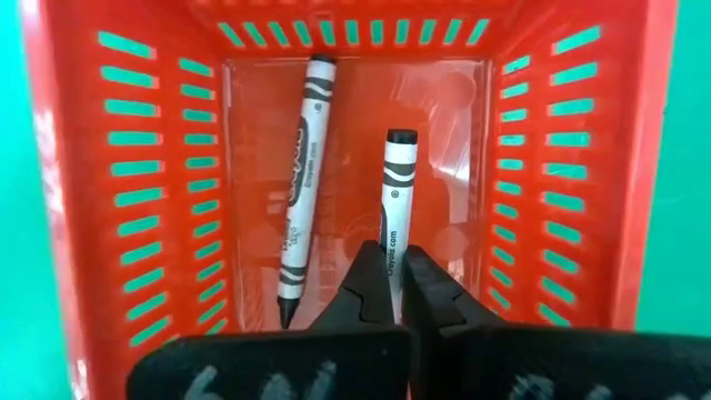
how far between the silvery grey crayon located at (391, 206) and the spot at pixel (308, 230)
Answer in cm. 3.5
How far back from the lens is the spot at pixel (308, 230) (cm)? 12.1
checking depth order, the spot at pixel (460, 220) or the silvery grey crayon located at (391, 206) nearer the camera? silvery grey crayon located at (391, 206)
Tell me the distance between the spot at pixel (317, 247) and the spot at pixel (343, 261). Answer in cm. 1.1
